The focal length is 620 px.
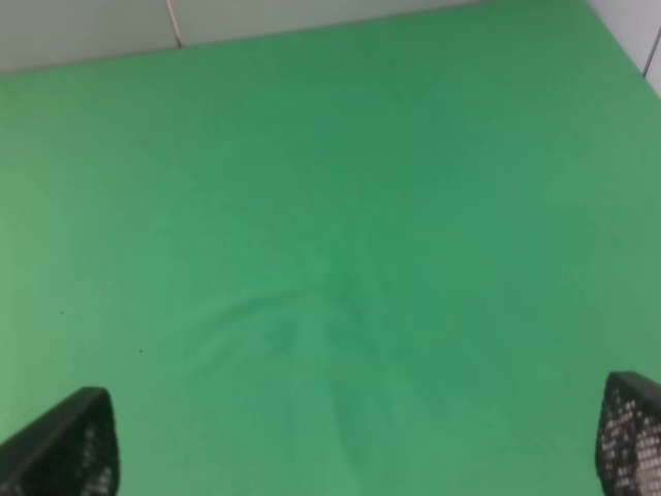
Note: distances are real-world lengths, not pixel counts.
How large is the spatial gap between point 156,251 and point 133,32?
0.257m

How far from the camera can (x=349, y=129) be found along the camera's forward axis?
546mm

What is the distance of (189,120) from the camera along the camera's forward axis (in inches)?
22.60

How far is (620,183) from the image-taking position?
0.473 meters

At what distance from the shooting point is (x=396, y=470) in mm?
346

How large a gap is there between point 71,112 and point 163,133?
10.4 centimetres

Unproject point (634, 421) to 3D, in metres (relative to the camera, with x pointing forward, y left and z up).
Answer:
(0.105, -0.051, -0.028)

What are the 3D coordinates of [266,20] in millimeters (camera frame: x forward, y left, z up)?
(620, 61, 230)

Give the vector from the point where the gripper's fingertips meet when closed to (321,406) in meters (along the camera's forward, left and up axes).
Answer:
(0.256, 0.009, -0.062)

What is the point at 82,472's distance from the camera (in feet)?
0.343

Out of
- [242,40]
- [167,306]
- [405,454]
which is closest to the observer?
[405,454]

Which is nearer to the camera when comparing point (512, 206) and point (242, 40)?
point (512, 206)

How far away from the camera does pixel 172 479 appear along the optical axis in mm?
356

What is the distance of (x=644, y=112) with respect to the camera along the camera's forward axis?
523mm

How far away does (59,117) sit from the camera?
59.4cm

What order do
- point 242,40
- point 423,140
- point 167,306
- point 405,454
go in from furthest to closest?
point 242,40, point 423,140, point 167,306, point 405,454

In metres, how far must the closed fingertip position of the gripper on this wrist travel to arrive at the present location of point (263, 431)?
0.264

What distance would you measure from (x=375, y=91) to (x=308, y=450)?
34.6cm

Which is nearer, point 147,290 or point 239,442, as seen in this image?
point 239,442

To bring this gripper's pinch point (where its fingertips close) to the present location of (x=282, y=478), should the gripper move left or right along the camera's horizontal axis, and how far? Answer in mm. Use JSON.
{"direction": "left", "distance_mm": 30}

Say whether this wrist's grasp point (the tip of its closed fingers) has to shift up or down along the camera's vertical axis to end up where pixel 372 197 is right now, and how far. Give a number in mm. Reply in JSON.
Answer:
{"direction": "up", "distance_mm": 74}

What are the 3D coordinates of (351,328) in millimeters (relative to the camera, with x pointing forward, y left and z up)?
(410, -16, -50)

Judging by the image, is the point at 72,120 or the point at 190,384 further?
the point at 72,120

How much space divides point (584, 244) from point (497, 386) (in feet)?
0.436

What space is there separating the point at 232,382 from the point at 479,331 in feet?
0.527

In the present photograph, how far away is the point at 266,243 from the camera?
468 millimetres

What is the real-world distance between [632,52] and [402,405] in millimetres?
413
